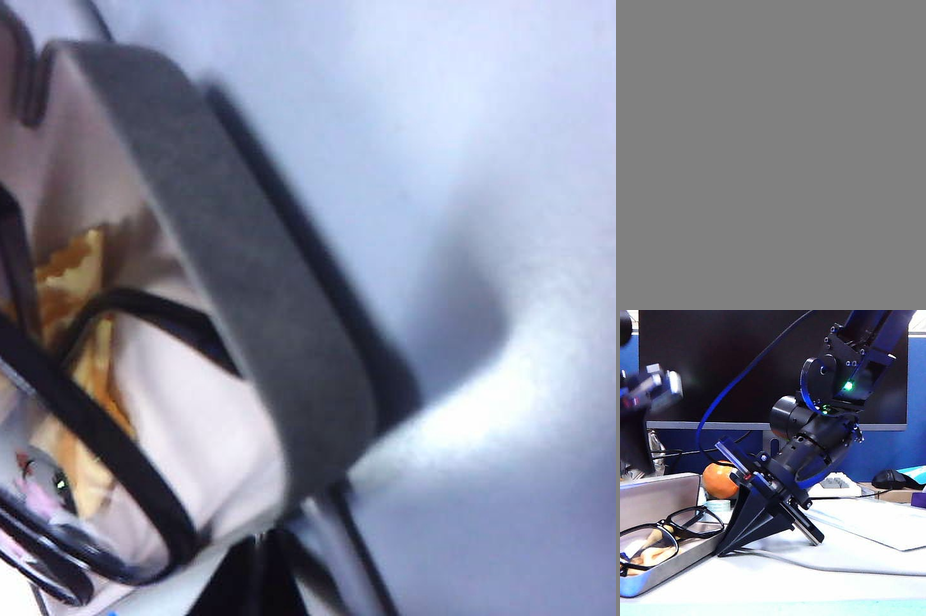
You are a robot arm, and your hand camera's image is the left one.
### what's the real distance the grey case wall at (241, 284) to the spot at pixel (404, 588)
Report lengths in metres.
0.047

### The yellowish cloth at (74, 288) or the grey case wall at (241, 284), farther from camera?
yellowish cloth

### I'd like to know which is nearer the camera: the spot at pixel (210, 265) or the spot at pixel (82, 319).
spot at pixel (210, 265)

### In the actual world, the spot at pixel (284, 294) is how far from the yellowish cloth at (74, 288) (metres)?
0.037

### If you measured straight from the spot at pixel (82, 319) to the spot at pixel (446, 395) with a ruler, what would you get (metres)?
0.055

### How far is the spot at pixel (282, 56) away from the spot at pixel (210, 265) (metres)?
0.026

